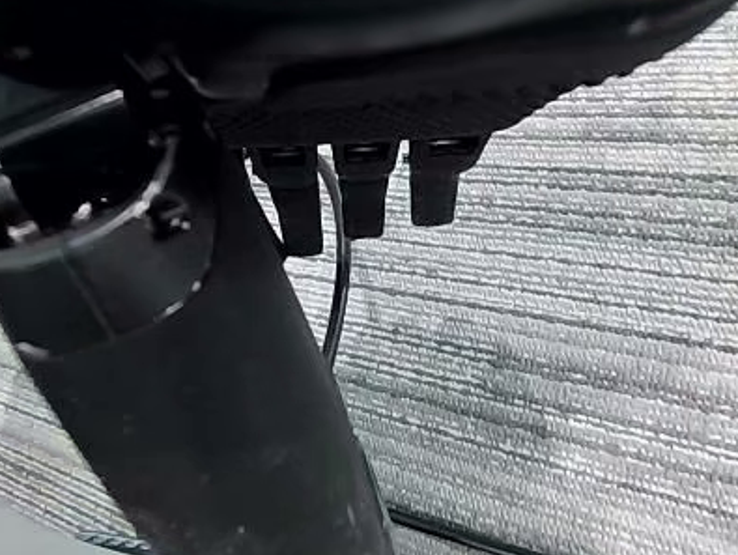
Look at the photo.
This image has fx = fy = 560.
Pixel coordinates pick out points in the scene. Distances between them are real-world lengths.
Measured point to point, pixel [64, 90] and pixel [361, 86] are 3 cm apart.
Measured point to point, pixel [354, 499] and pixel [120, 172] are 6 cm apart.
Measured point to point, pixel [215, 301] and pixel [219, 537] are 4 cm apart.
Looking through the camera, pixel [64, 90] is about 6 cm away.
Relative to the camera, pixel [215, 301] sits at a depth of 7 cm.
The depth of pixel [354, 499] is 9 cm.
